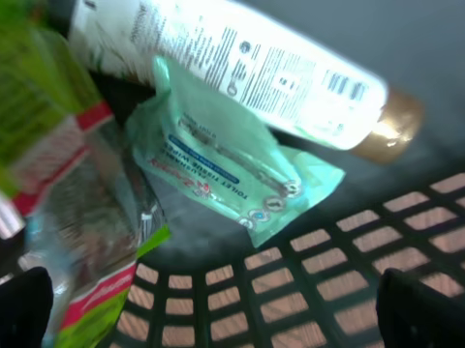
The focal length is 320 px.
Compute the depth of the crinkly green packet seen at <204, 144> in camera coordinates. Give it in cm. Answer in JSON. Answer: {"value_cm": 18.4}
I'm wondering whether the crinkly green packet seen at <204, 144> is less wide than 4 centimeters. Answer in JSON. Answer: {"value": false}
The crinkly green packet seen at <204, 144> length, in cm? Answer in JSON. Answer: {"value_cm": 12.3}
